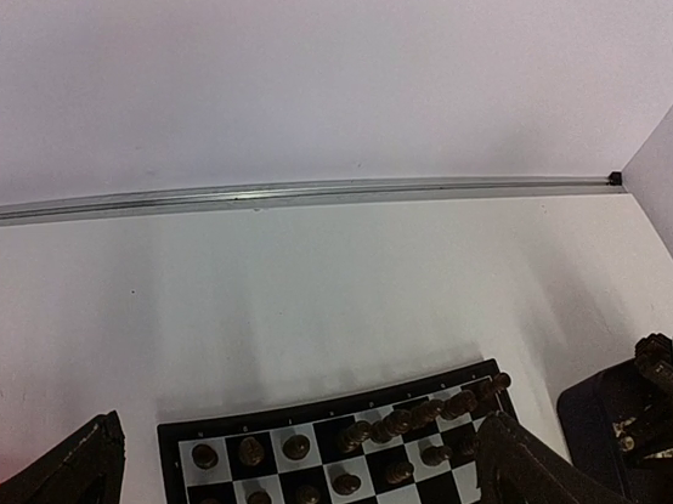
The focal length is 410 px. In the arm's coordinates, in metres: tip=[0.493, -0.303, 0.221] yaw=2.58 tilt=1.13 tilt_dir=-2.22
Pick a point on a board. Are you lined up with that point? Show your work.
Board: pixel (437, 499)
Spot straight below the gripper: (246, 488)
Error right in the image ≈ 0.138 m
Error up in the image ≈ -0.013 m
Image right, in the arm's axes = (cos(yaw), sin(yaw)) = (cos(2.58), sin(2.58)) = (-0.846, 0.533)
Image up, in the arm's axes = (-sin(yaw), cos(yaw)) = (-0.533, -0.846)
Move = error right * image right + error up * image up = 0.138 * (-0.846, 0.533) + (-0.013) * (-0.533, -0.846) = (-0.110, 0.085) m
New position = tip + move = (0.493, -0.303) + (-0.110, 0.085) = (0.383, -0.218) m
Length of the move = sqrt((-0.110)^2 + 0.085^2) = 0.139 m
Lined up (within 0.02 m)? 0.139 >= 0.02, so no
